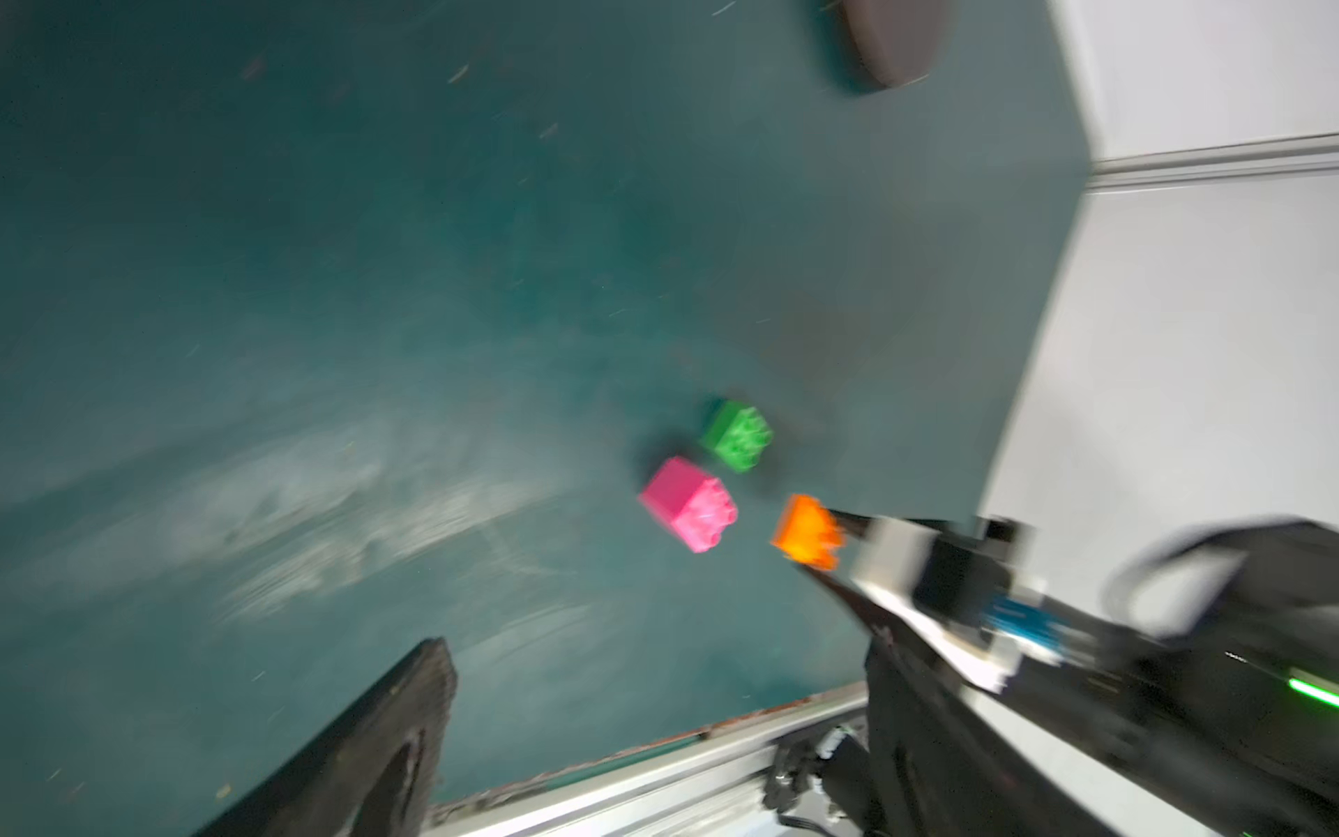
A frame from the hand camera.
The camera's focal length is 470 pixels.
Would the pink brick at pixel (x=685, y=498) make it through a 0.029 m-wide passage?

no

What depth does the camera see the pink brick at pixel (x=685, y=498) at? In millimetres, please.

263 mm

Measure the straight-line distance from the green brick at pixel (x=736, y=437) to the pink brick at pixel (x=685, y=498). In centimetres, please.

5.9 cm

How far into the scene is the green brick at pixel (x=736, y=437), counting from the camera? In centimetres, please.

30.1 cm

